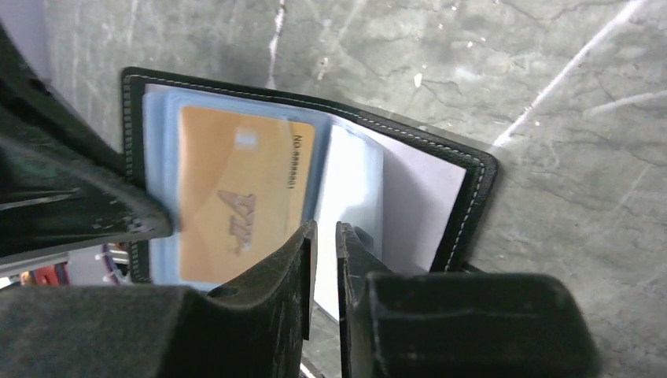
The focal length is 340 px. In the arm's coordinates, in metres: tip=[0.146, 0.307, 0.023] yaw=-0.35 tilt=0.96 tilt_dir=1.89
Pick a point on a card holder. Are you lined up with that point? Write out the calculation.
Card holder: at (432, 183)
Spot straight below the gripper: (348, 223)
Error right in the image ≈ 0.044 m
Error up in the image ≈ 0.025 m
Image right, in the arm's axes = (cos(yaw), sin(yaw)) = (cos(-0.35), sin(-0.35)) = (0.939, -0.343)
Image up, in the arm's axes = (-sin(yaw), cos(yaw)) = (0.343, 0.939)
Move = error right × image right + error up × image up = 0.044 × (0.939, -0.343) + 0.025 × (0.343, 0.939) = (0.050, 0.008) m
Goal = tip + move = (0.146, 0.307) + (0.050, 0.008) = (0.196, 0.315) m
Distance to move = √(0.050² + 0.008²) = 0.051 m
Lined up (within 0.02 m)? 0.051 ≥ 0.02, so no
